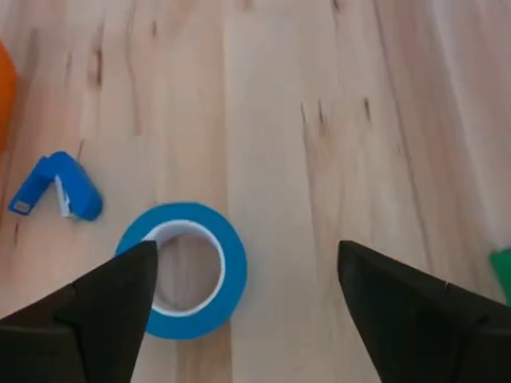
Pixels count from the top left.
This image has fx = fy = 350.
**Dragging the mouse pointer from the small blue stapler at (59, 169) to the blue tape roll at (171, 219) in this image, which way would it move, left or right? Return JSON.**
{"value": "right"}

**To pan the camera from the small blue stapler at (59, 169) toward the blue tape roll at (171, 219), which way should it not turn, left or right? Return JSON.**
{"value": "left"}

